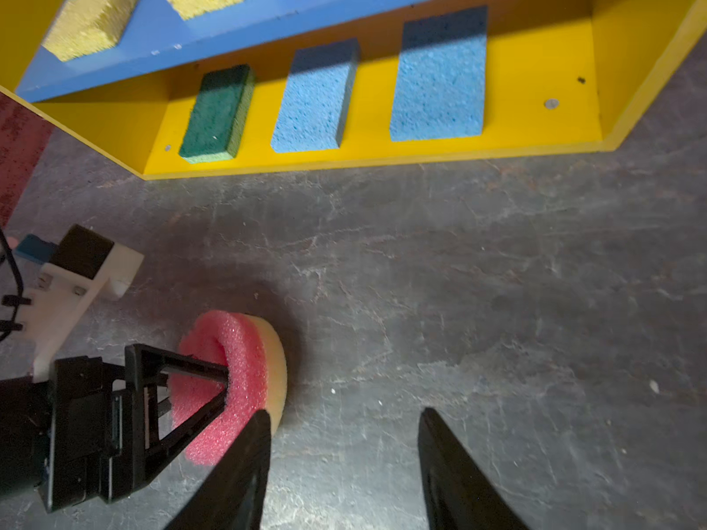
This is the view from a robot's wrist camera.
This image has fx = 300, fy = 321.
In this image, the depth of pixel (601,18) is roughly 22.8 centimeters.
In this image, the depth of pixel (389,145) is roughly 27.6 centimeters.
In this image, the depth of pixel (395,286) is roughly 25.0 centimeters.
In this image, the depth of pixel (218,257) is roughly 31.5 centimeters.
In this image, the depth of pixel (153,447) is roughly 15.2 centimeters.
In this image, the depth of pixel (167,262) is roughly 33.6 centimeters.
